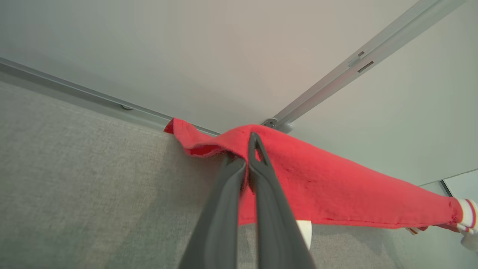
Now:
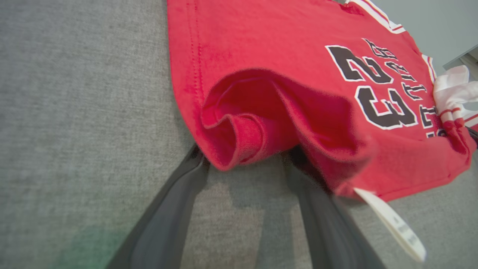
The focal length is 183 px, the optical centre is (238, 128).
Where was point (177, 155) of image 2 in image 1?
moved
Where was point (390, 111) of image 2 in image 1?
out of view
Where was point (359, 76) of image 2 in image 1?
out of view
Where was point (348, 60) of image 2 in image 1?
out of view
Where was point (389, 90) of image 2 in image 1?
out of view
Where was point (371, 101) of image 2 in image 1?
out of view
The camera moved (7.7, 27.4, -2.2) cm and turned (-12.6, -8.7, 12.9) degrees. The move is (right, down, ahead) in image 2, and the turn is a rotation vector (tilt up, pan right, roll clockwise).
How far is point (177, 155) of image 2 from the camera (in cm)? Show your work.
Match in image 1: it moved, so can't triangulate
Depth ≈ 8.4 cm
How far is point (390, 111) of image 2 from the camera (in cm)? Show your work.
Match in image 1: out of view, so can't triangulate
Depth ≈ 16.0 cm
